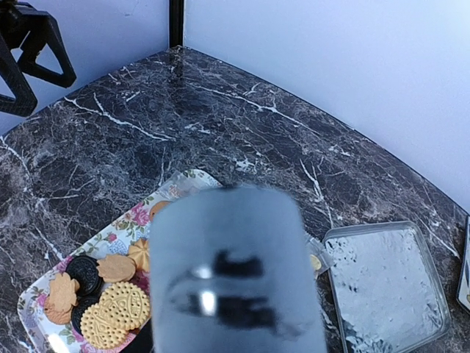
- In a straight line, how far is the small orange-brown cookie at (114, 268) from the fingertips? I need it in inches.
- 7.2 inches
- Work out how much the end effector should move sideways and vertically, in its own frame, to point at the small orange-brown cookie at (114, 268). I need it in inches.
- 4.6 inches to the left, 3.7 inches down
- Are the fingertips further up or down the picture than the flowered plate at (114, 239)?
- down
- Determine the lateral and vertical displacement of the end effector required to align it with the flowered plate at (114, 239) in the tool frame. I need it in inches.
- 5.3 inches to the left, 3.8 inches down
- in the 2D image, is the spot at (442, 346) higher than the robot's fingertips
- no
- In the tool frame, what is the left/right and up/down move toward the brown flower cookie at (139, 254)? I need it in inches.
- 3.8 inches to the left, 3.7 inches down
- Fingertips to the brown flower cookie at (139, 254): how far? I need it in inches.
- 7.3 inches
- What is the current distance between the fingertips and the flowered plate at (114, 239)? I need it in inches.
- 8.8 inches
